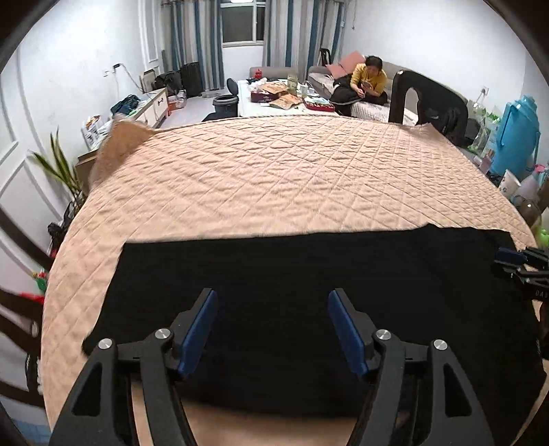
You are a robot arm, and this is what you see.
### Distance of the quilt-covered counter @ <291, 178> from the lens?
0.256 m

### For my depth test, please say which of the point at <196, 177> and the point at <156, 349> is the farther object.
The point at <196, 177>

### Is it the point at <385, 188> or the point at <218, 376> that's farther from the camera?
The point at <385, 188>

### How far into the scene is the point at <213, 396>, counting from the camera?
0.114 m

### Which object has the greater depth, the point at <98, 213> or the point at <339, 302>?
The point at <98, 213>

